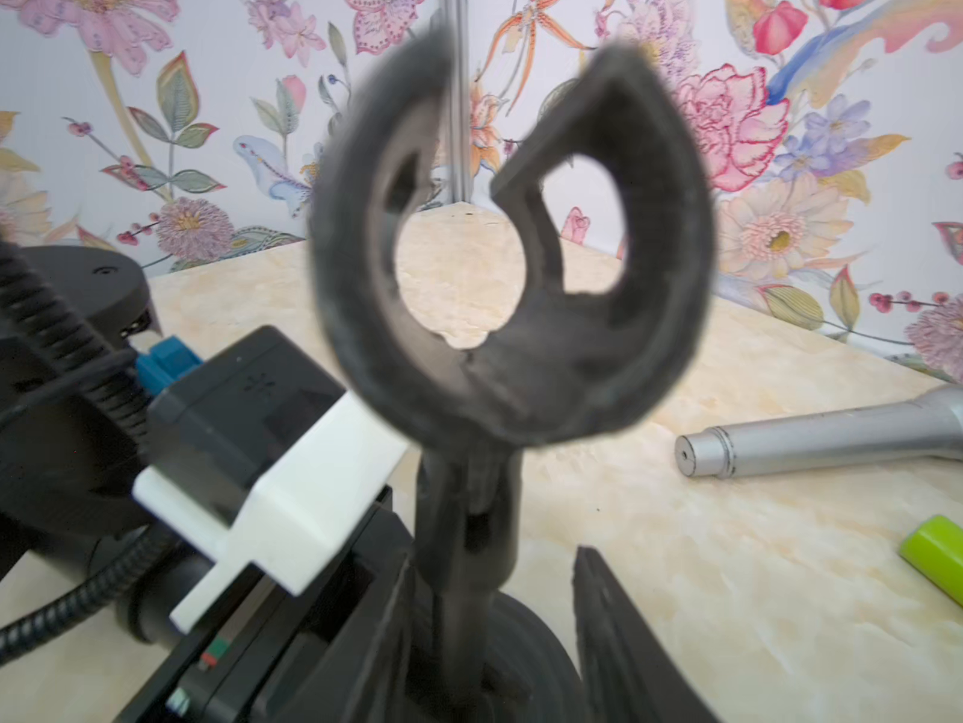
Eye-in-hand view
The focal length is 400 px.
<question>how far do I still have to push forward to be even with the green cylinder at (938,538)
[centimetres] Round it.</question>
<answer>9</answer>
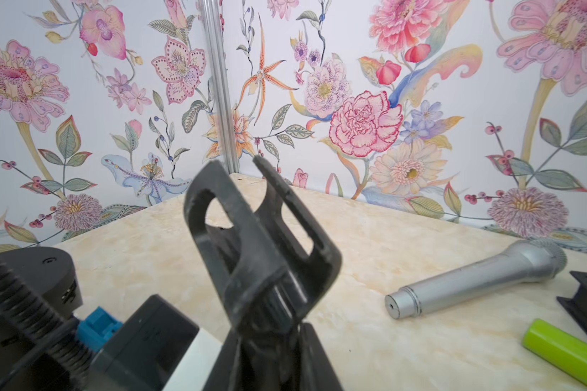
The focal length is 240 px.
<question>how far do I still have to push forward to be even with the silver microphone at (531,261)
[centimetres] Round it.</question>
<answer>17</answer>
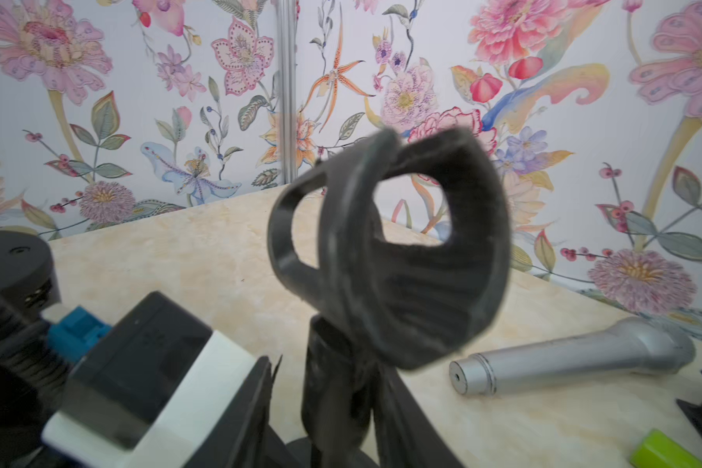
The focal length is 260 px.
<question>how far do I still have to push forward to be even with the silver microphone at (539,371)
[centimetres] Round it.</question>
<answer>9</answer>
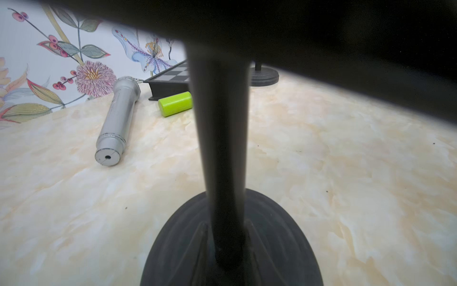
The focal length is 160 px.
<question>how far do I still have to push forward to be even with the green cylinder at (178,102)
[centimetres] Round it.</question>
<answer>23</answer>
